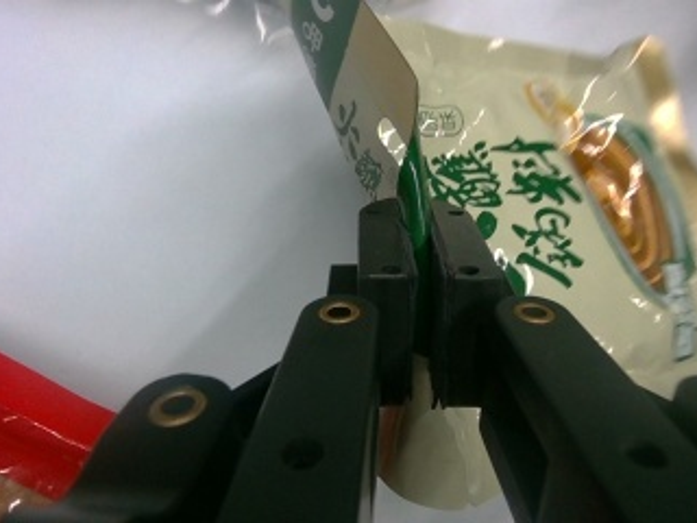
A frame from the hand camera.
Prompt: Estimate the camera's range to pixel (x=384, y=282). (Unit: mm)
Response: 83 millimeters.

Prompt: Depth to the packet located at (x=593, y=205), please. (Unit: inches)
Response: 5.1 inches.

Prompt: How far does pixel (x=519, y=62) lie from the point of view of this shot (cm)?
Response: 15.3 centimeters.

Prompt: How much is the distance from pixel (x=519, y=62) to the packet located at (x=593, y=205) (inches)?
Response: 2.3 inches.

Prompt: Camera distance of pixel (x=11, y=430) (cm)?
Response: 11.0 centimeters.

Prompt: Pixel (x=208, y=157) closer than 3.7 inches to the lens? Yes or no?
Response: No.

